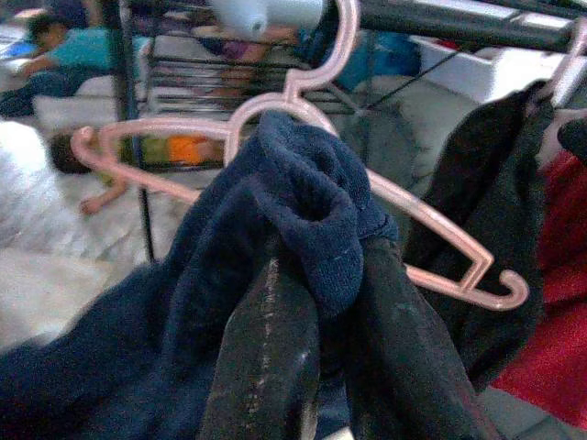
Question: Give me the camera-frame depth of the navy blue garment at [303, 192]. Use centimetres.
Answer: Looks like 7.3 centimetres.

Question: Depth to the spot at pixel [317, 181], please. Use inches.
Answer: 2.8 inches from the camera.

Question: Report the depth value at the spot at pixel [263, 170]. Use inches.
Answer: Close to 3.3 inches.

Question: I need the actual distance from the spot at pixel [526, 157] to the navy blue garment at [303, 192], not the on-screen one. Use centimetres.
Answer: Close to 32.5 centimetres.

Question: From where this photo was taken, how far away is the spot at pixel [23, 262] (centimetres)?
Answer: Maybe 97.0 centimetres.

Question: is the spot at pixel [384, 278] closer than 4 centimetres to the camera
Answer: no

